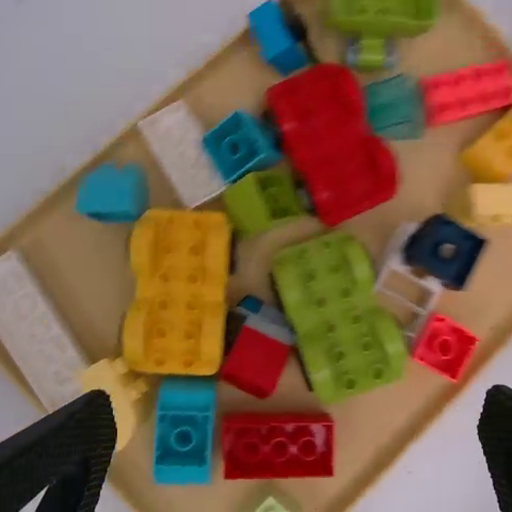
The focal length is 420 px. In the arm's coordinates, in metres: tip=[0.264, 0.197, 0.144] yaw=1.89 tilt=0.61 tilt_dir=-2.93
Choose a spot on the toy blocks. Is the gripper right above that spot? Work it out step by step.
Toy blocks: at (278, 446)
Where the gripper would land: (279, 357)
Gap right in the image ≈ 0.000 m
Gap up in the image ≈ -0.052 m
Image right, in the arm's axes = (cos(yaw), sin(yaw)) = (cos(1.89), sin(1.89)) = (-0.314, 0.949)
Image up, in the arm's axes = (-sin(yaw), cos(yaw)) = (-0.949, -0.314)
Move = gap right * image right + gap up * image up = 0.000 * (-0.314, 0.949) + (-0.052) * (-0.949, -0.314) = (0.049, 0.016) m
New position = tip + move = (0.264, 0.197) + (0.049, 0.016) = (0.313, 0.213) m
Distance to move = sqrt(0.049^2 + 0.016^2) = 0.052 m
Lined up (within 0.02 m)? 0.052 >= 0.02, so no
